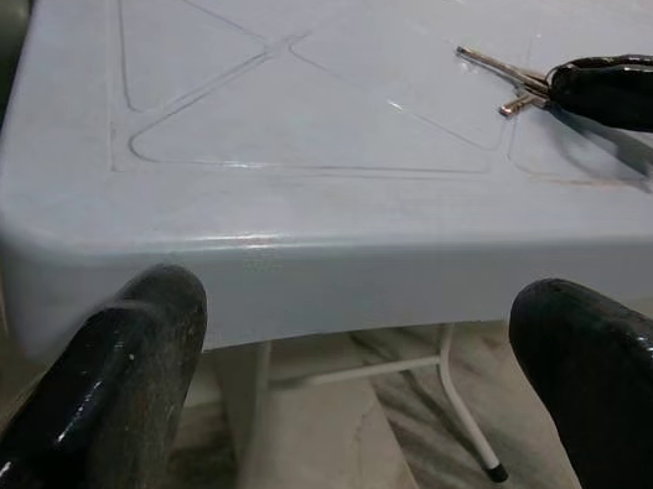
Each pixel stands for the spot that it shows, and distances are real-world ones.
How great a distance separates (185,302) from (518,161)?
6.93 inches

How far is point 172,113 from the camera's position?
0.581 ft

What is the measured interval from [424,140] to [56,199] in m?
0.14

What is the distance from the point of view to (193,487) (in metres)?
0.82

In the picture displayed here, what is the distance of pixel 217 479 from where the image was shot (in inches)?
32.88

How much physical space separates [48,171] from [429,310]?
126mm

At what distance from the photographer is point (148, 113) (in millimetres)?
173

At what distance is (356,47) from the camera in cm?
27.5

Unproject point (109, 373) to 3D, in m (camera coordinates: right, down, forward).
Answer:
(-0.027, 0.016, 0.062)

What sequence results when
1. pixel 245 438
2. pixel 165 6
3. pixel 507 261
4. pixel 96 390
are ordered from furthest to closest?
pixel 245 438, pixel 165 6, pixel 507 261, pixel 96 390

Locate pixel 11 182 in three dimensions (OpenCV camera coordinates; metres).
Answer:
(-0.081, -0.016, 0.130)

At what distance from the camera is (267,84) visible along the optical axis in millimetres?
214

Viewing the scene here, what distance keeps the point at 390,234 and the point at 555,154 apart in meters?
0.12

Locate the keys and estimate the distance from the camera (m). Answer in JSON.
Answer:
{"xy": [525, 79], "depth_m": 0.294}

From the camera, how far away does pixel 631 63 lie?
10.23 inches

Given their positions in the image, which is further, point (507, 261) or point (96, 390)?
point (507, 261)

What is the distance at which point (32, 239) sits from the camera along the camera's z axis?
117mm

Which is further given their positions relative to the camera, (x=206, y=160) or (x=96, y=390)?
(x=206, y=160)
